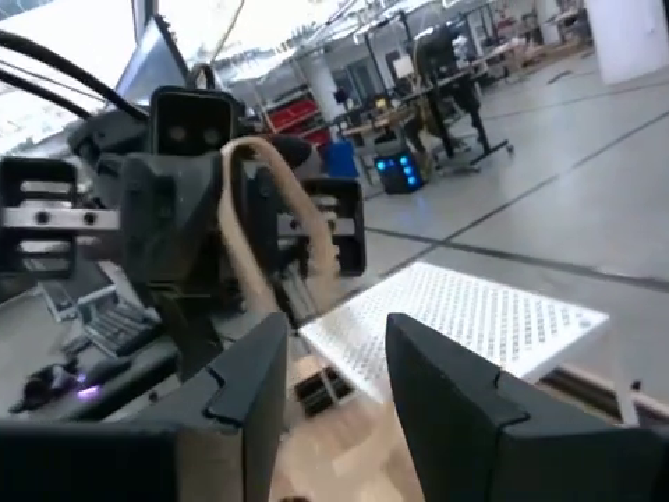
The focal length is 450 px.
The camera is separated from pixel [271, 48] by 17 ft.
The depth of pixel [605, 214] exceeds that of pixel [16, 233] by 9 ft.
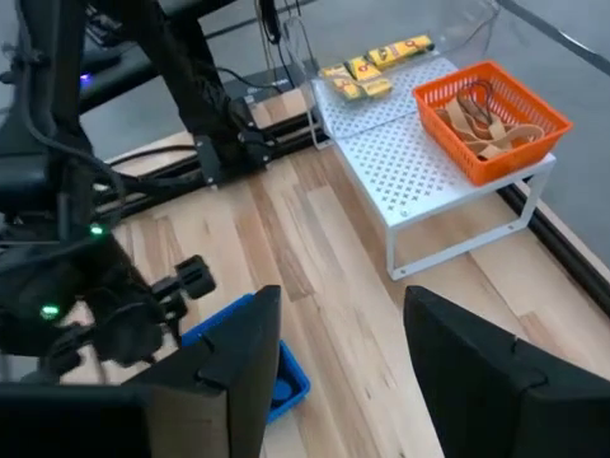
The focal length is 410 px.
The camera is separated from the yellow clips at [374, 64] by 2 ft.
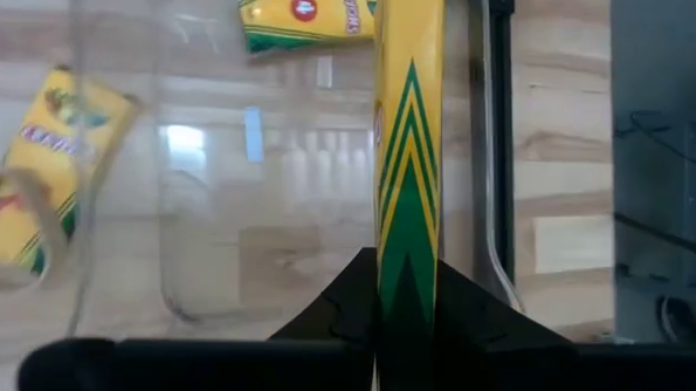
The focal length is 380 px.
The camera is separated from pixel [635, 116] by 4 ft.
